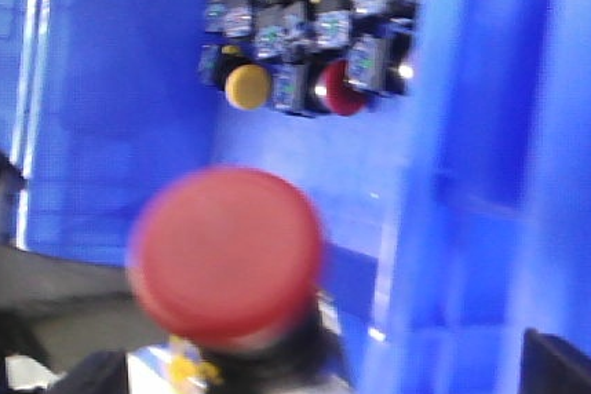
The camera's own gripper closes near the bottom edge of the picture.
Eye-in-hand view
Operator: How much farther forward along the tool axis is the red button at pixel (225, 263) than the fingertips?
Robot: 17 millimetres
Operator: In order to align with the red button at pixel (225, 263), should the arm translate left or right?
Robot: Left
